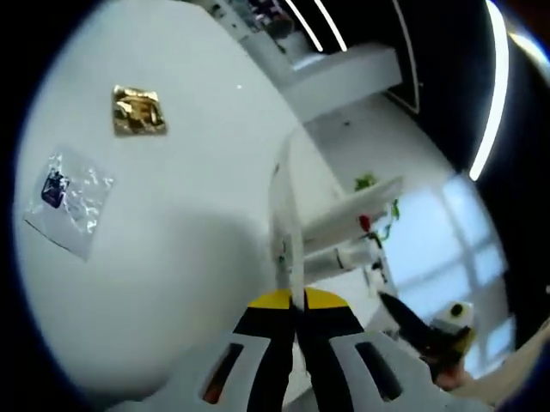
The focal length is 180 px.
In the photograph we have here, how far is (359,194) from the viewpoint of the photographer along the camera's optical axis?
19.0 centimetres

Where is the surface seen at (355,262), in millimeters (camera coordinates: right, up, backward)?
(74, -60, -201)

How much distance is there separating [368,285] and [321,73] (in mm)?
2566

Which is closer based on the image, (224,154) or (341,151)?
(224,154)

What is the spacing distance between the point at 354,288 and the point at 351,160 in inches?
95.06

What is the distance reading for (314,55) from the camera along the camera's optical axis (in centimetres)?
325.6

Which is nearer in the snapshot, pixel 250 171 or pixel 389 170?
pixel 250 171

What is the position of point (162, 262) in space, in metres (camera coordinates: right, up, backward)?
(-0.092, -0.036, -0.102)

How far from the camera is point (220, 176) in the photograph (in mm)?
201

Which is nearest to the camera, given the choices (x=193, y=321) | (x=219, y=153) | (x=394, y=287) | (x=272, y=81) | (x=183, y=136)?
(x=193, y=321)

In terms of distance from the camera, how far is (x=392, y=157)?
2.341 m

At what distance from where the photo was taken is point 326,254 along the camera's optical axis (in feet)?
0.704

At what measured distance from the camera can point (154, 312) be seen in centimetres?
7.9

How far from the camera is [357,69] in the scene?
190.0 centimetres

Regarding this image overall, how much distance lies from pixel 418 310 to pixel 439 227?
1.043m

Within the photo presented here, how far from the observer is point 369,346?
0.161 ft

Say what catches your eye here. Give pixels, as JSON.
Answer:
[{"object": "clear plastic bag", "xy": [66, 193]}, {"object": "gold packet", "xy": [137, 110]}]

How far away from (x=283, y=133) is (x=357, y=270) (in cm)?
64.7
